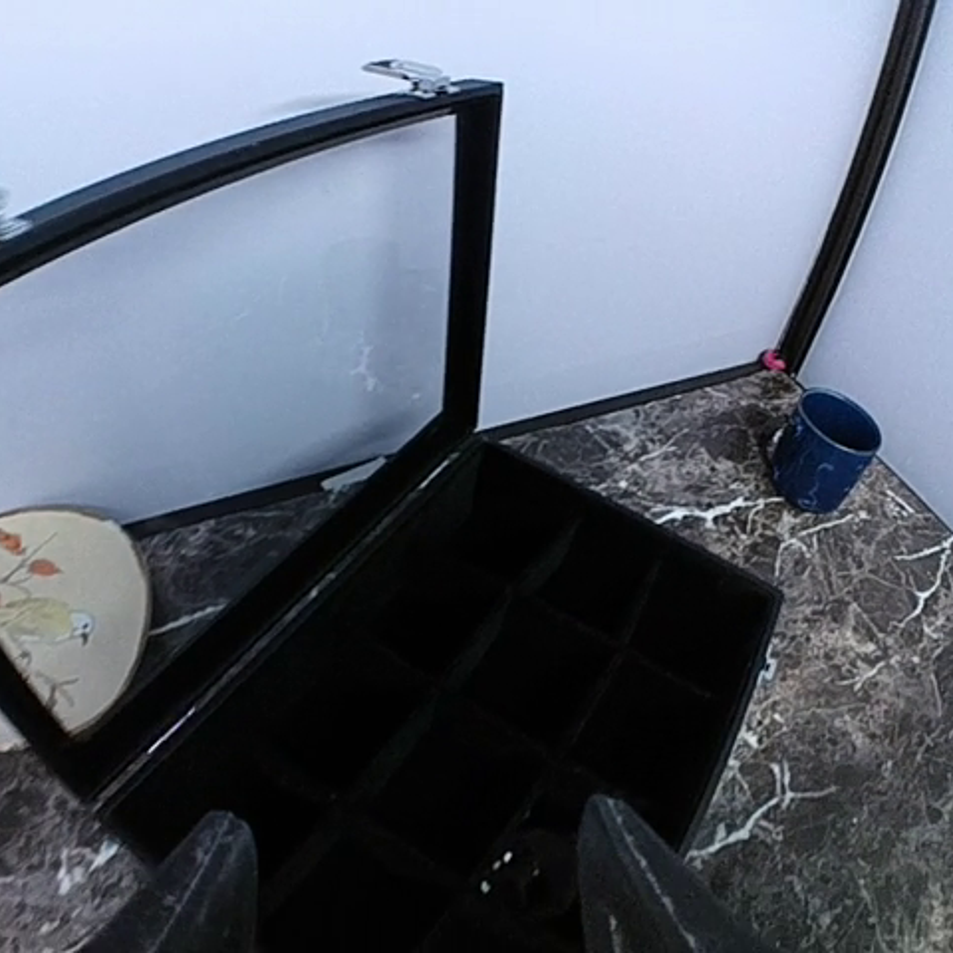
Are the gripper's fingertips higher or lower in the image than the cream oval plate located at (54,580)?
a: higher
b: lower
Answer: b: lower
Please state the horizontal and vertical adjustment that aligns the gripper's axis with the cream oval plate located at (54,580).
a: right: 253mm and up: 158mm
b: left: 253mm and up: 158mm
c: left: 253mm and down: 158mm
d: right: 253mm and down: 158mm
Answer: c: left: 253mm and down: 158mm
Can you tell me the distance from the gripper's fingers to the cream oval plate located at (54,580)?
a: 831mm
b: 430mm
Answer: b: 430mm
